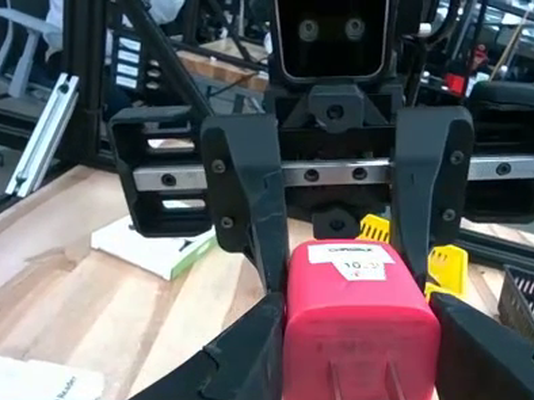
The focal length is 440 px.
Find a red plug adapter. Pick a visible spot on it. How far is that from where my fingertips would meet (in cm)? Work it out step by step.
Where the fingertips would meet: at (366, 317), depth ≈ 10.9 cm
Red plug adapter: at (362, 326), depth ≈ 8.9 cm
Forward = object depth - fingertip depth = 8.9 - 10.9 = -2.0 cm
Right of the fingertips ≈ -0.3 cm
Down from the fingertips ≈ -0.2 cm
Total distance = √(forward² + right² + down²) = √((-2.0)² + (-0.3)² + (-0.2)²) = 2.0 cm
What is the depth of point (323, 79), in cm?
17.6
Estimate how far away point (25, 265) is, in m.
0.355
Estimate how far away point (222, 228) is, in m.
0.175
